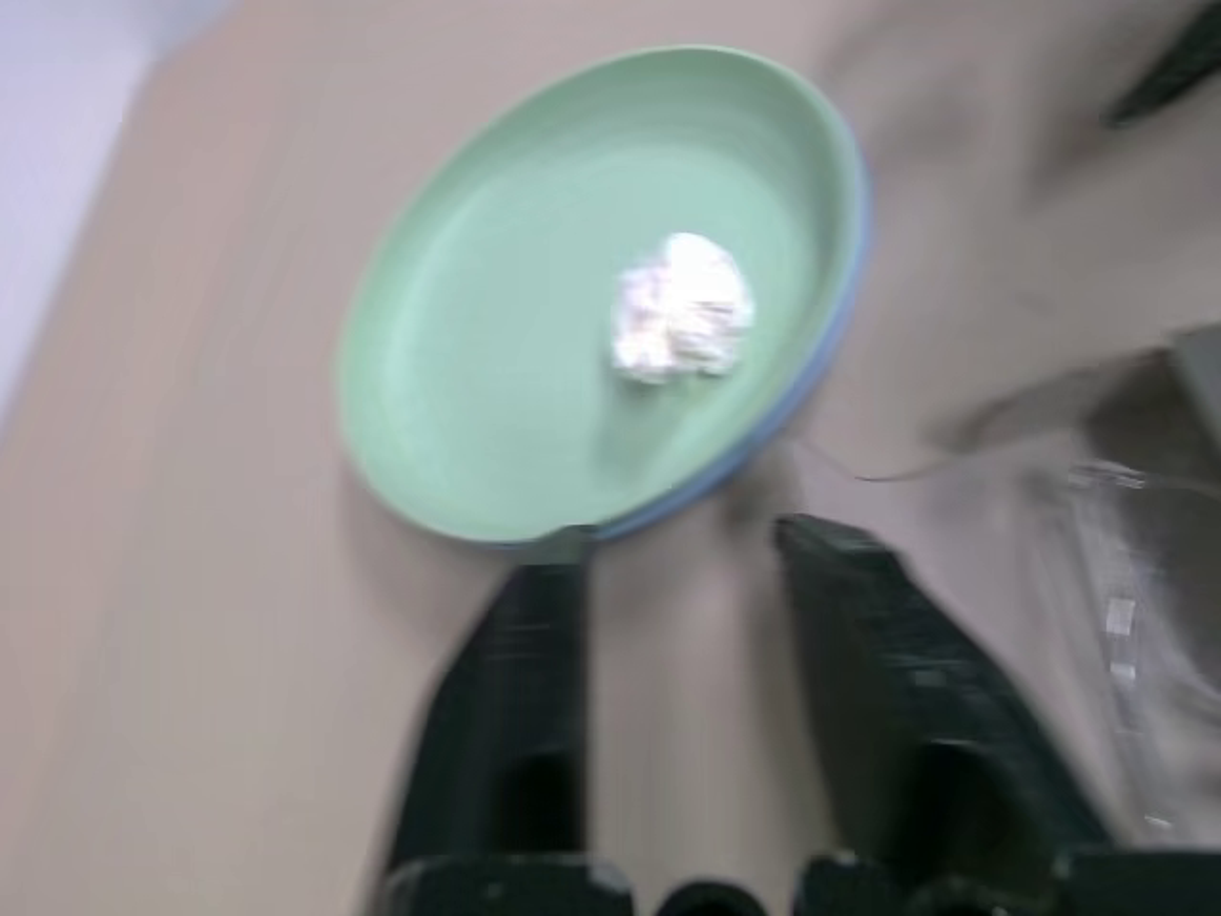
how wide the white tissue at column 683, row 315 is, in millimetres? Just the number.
40
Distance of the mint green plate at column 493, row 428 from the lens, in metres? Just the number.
0.264
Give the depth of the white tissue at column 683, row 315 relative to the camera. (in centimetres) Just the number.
22.1
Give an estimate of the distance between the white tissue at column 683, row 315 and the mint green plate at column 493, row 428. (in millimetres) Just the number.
82
